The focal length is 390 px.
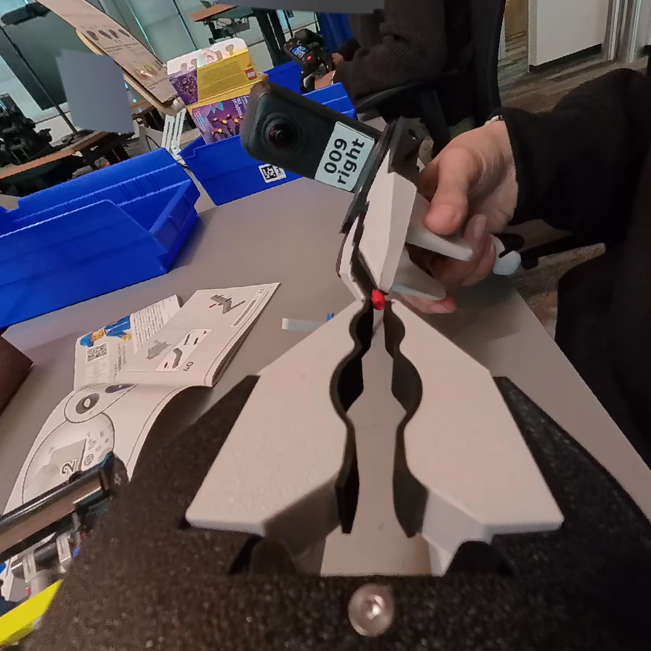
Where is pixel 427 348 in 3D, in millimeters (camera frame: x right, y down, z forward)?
(29, 7, 104)

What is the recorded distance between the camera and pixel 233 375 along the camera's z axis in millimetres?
313

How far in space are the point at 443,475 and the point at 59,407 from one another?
0.33m

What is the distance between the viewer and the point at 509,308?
0.847 ft

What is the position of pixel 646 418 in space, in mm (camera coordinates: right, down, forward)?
(156, 45, 165)

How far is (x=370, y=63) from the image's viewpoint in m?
0.88

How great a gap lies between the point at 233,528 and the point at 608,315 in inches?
9.98

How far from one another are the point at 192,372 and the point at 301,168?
178 millimetres

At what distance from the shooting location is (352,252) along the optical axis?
0.629 feet

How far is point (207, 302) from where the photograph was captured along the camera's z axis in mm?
416

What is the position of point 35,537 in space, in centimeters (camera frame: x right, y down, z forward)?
(-11.4, 8.5, 16.7)

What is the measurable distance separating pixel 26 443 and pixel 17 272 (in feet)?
0.83

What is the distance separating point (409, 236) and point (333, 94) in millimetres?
746

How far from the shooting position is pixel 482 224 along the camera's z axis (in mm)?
217

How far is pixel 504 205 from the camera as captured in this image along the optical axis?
0.837 feet

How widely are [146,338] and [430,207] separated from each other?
315mm

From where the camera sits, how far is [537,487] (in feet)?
0.21

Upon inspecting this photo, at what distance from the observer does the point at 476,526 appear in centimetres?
5.9
